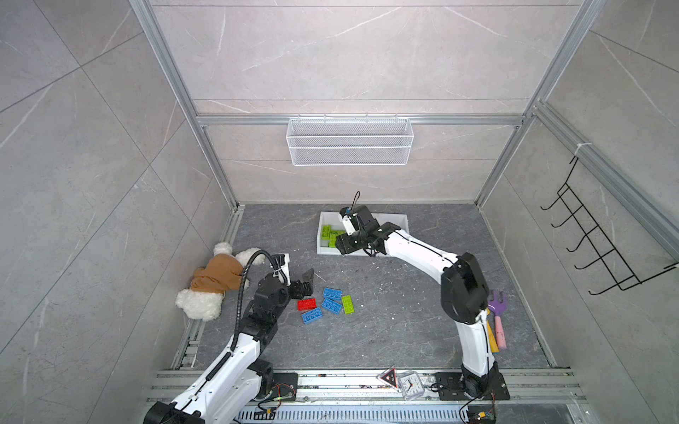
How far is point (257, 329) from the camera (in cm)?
59.9
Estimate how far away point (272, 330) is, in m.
0.62
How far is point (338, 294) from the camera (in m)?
0.92
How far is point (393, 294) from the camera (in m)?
0.94
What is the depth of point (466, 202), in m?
1.28
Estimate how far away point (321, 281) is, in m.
0.97
